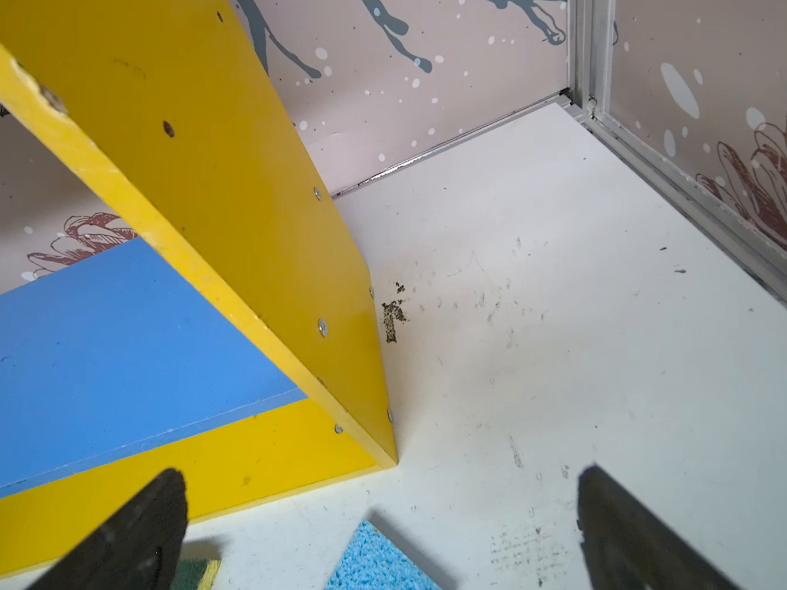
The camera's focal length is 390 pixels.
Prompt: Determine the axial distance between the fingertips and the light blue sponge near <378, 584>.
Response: 3.2 in.

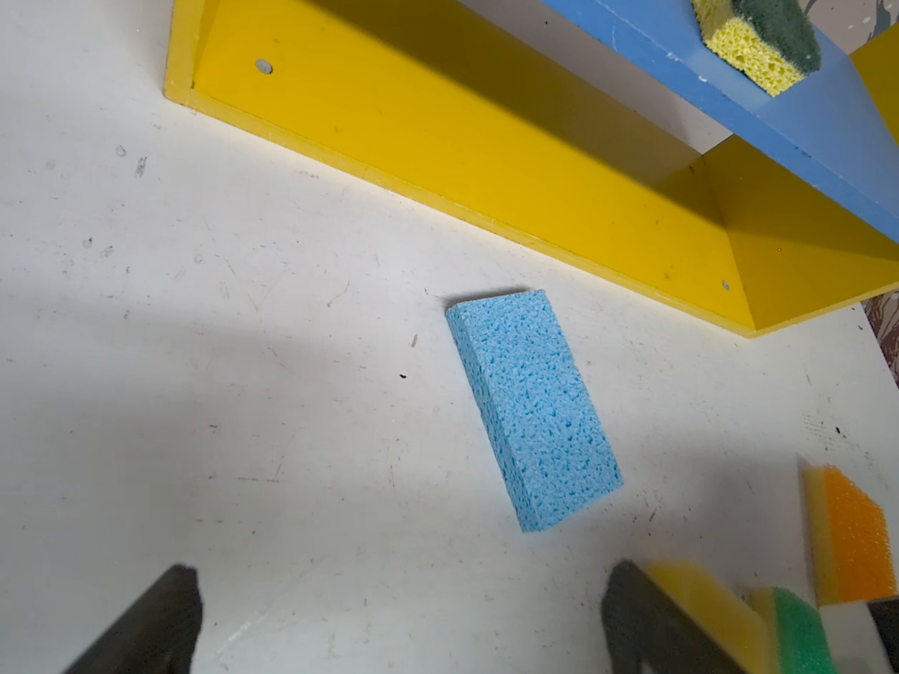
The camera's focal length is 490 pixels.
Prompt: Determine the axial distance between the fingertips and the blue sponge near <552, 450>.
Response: 5.7 in.

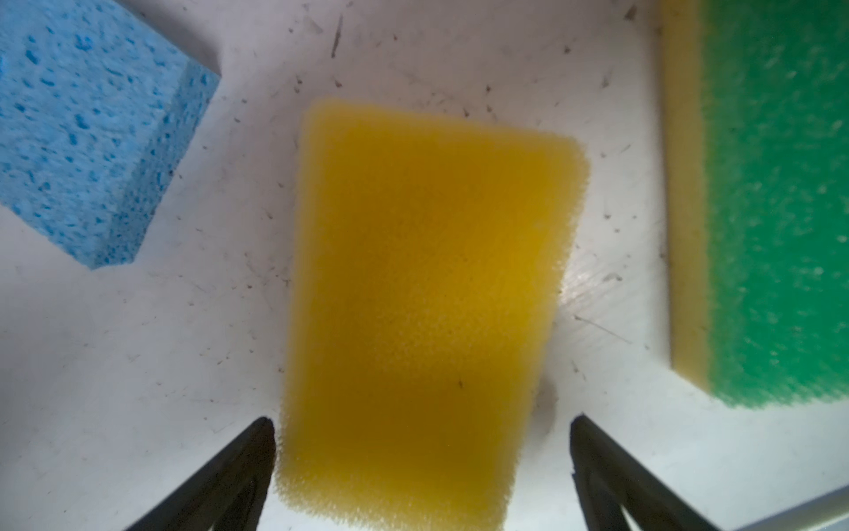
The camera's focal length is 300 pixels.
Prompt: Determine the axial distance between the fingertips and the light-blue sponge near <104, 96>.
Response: 1.5 in.

